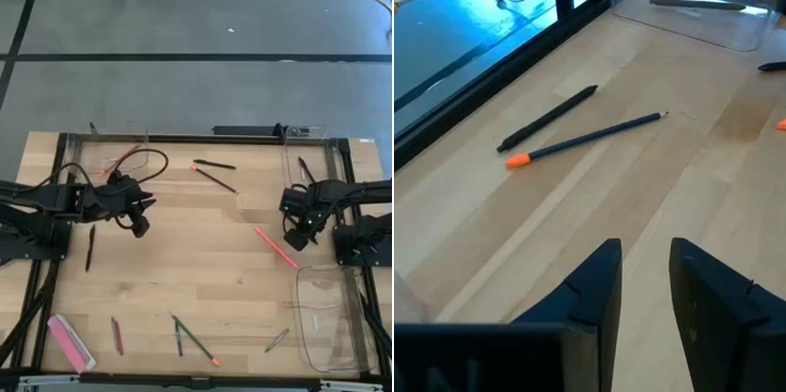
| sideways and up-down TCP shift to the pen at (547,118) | 84 millimetres to the left, 7 millimetres up. |
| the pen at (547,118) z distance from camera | 392 millimetres. |
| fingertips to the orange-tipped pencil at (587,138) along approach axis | 277 millimetres. |
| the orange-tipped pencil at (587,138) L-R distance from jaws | 38 millimetres to the left. |
